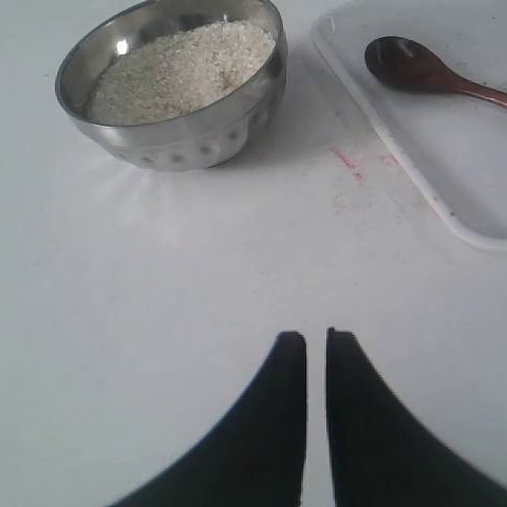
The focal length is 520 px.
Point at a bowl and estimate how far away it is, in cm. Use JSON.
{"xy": [202, 137], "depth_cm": 39.1}
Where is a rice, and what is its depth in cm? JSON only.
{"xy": [176, 74], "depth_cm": 50.6}
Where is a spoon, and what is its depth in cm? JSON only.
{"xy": [397, 60], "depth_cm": 48.9}
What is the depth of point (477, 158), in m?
0.413
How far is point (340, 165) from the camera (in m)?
0.435
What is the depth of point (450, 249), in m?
0.358
